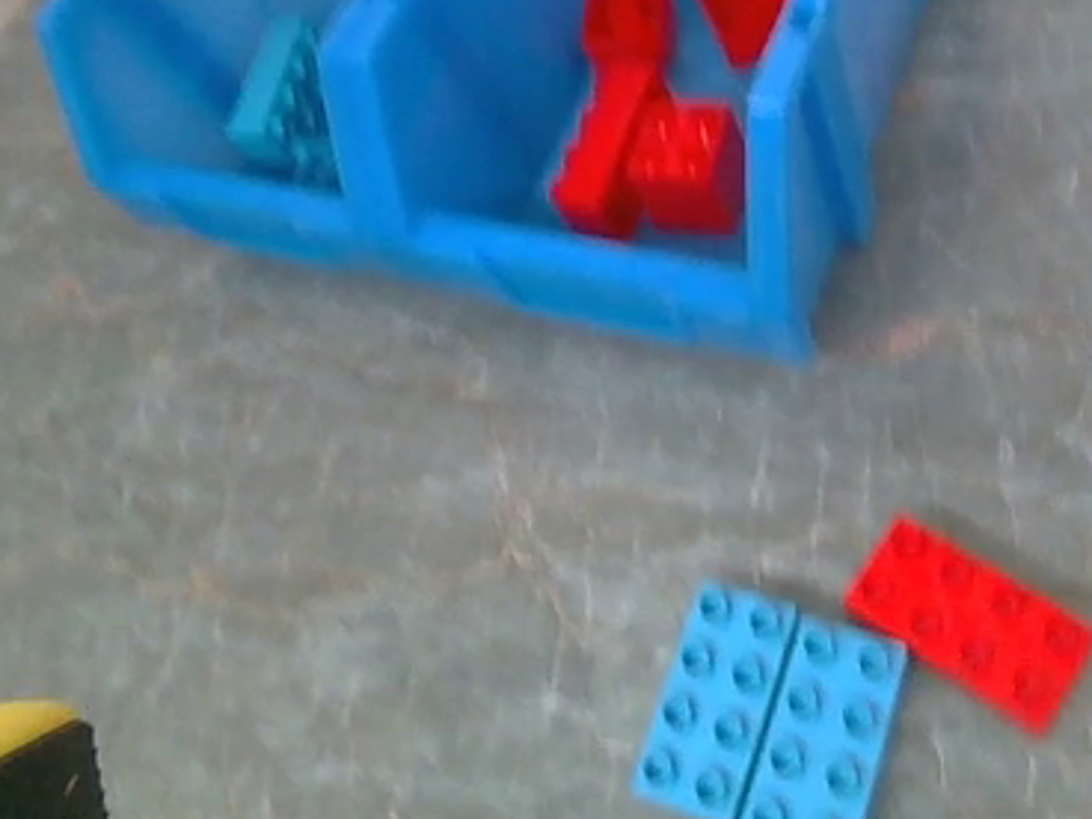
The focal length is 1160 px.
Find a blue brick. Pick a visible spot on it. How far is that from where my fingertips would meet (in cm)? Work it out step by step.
Where the fingertips would meet: pixel (672, 756), depth ≈ 9.3 cm
Blue brick: pixel (829, 728), depth ≈ 31.9 cm
Forward = object depth − fingertip depth = 31.9 − 9.3 = 22.6 cm
Right of the fingertips ≈ 4.4 cm
Down from the fingertips ≈ 7.8 cm
Straight-line distance = √(forward² + right² + down²) = √(22.6² + 4.4² + 7.8²) = 24.3 cm
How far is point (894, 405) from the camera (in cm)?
38.0
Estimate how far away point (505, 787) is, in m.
0.358
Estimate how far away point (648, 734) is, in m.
0.334
